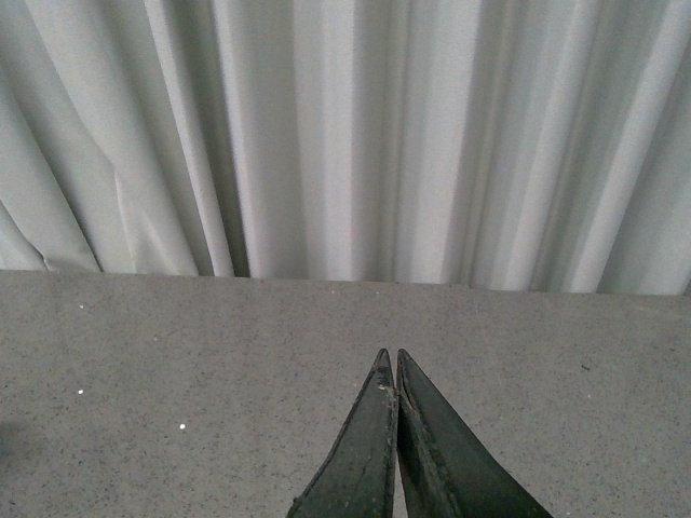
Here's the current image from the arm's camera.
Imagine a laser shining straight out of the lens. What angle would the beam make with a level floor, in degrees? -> 31
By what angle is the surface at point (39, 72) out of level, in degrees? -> 83
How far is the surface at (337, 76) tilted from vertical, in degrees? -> 1
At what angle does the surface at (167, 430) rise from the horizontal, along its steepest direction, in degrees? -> 0
